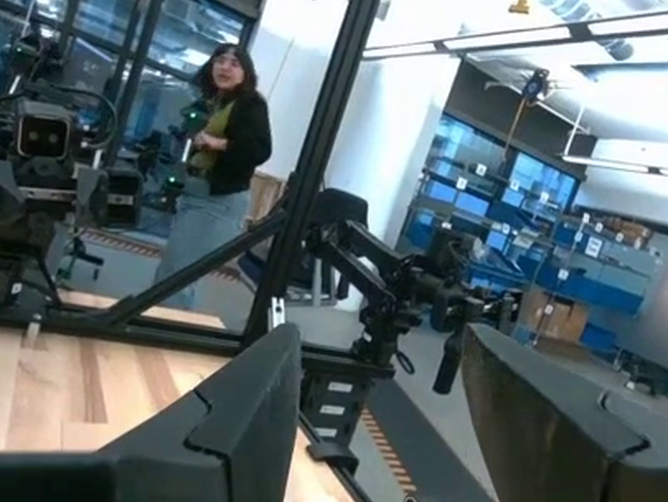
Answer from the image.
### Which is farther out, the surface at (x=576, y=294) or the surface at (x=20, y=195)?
surface at (x=576, y=294)

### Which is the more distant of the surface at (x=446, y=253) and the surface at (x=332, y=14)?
surface at (x=332, y=14)

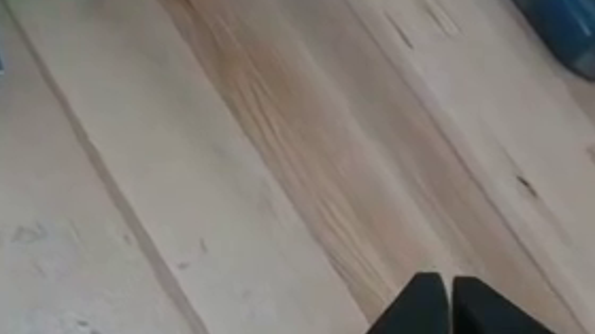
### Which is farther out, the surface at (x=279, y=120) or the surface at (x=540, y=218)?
surface at (x=540, y=218)

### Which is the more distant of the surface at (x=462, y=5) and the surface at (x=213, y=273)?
surface at (x=462, y=5)

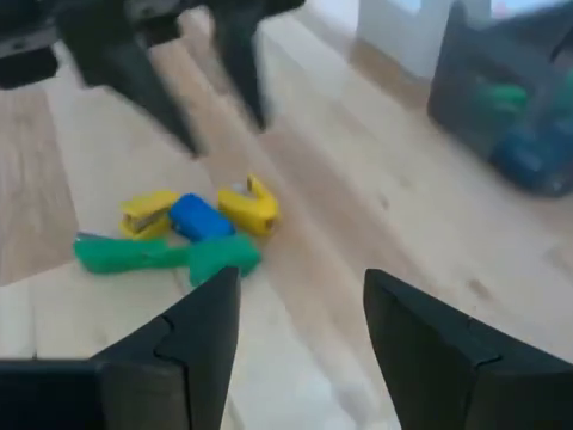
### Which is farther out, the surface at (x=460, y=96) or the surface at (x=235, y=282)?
surface at (x=460, y=96)

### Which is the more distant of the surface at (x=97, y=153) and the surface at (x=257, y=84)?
surface at (x=97, y=153)

